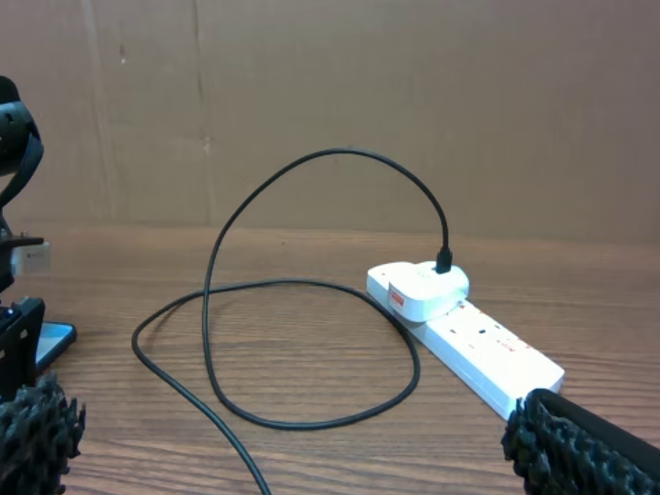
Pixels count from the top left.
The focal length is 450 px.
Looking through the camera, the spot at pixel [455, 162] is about 59.8 cm away.
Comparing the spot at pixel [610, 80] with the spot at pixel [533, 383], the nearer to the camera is the spot at pixel [533, 383].
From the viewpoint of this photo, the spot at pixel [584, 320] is 45.5 cm away.
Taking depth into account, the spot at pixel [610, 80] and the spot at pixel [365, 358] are 45.3 cm apart.
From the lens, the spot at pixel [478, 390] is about 35.3 cm away.
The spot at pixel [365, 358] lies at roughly 38.9 cm from the camera.
